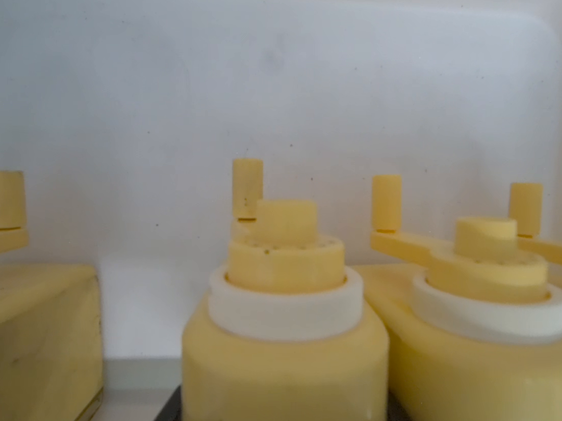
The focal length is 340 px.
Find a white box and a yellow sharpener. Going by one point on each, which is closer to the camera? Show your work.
White box: pixel (278, 72), depth ≈ 14.4 cm
Yellow sharpener: pixel (284, 390), depth ≈ 5.9 cm
Comparison: 5.9 < 14.4
Answer: yellow sharpener
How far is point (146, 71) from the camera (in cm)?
14.1
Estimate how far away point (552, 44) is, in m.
0.151
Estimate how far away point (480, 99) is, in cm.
15.0
